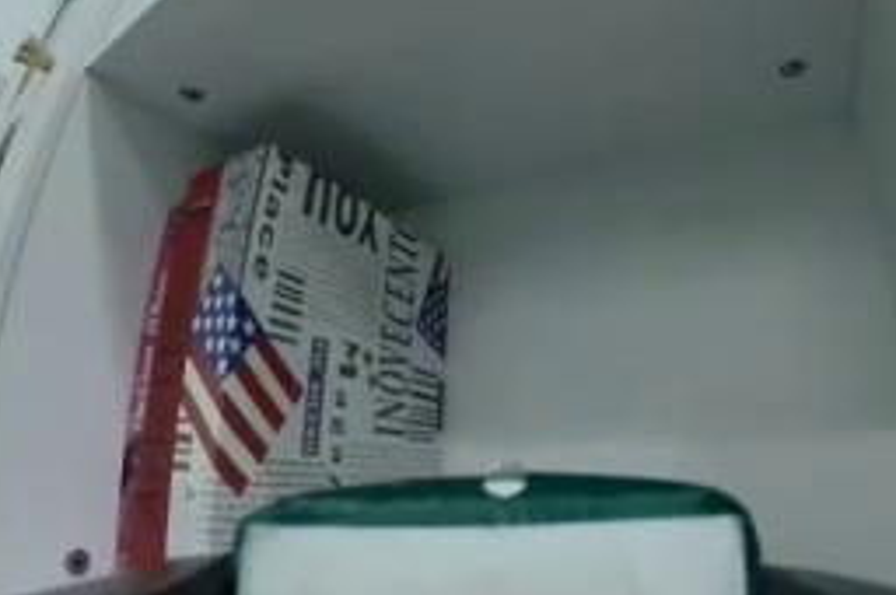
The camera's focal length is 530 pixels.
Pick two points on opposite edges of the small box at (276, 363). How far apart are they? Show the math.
Real size: about 18.6 cm
Edge pixels: (140, 352), (444, 378)
Apparent size = sqrt((444 - 140)^2 + (378 - 352)^2) = 305 px
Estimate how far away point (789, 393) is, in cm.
26.0
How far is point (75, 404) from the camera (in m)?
0.23
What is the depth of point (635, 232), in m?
0.33
